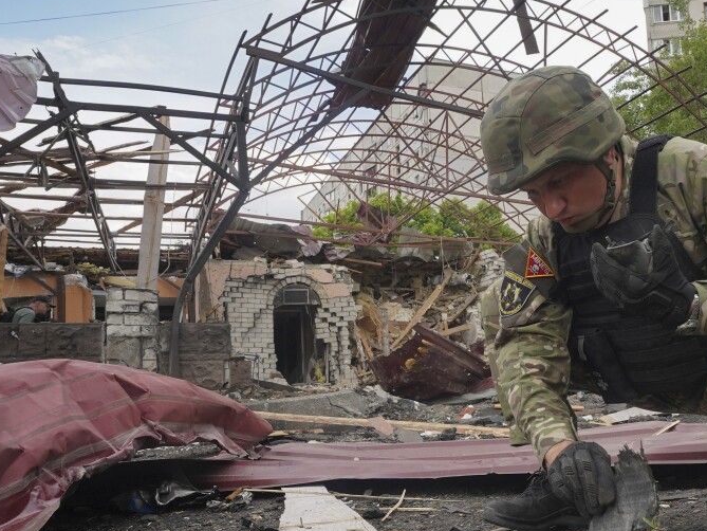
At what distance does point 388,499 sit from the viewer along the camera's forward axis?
3.13 m

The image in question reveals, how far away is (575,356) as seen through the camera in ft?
7.61

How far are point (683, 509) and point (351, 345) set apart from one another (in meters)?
13.1

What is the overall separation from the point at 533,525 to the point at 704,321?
890mm

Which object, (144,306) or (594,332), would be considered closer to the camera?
(594,332)

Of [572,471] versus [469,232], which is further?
[469,232]

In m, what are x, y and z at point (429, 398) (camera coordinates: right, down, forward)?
(1.00, 1.72, 9.24)

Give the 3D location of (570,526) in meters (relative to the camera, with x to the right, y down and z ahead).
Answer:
(0.71, 0.85, 2.27)

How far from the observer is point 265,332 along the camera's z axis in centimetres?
1427

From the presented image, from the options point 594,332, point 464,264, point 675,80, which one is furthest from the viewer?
point 464,264

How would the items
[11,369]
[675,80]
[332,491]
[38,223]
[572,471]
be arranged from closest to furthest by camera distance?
[572,471]
[11,369]
[332,491]
[675,80]
[38,223]

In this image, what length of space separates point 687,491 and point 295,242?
12735mm

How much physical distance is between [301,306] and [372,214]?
105 inches

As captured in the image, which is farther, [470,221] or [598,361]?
[470,221]

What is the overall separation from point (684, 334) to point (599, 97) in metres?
0.72

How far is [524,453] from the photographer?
3260 millimetres

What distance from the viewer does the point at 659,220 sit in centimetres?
202

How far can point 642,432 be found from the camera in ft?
12.6

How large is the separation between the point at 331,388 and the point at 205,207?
5.38 m

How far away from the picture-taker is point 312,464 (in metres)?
3.54

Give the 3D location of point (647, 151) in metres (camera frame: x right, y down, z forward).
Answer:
(0.89, -0.34, 2.11)

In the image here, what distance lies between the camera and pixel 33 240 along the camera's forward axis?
12.9 metres

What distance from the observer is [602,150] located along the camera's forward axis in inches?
77.6
